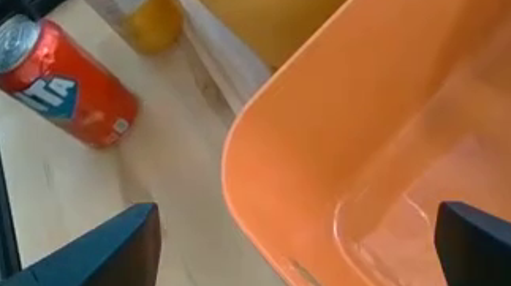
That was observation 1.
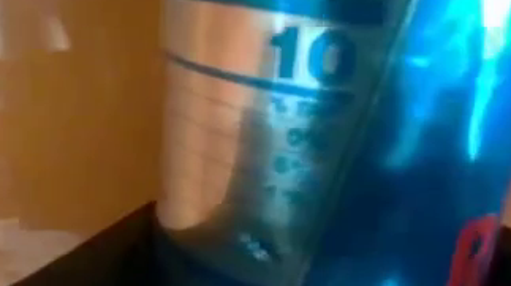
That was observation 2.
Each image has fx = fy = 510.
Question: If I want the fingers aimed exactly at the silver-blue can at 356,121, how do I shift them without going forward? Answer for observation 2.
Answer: right: 0.002m, then up: 0.035m

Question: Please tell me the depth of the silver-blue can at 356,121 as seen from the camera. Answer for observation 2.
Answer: 0.063m

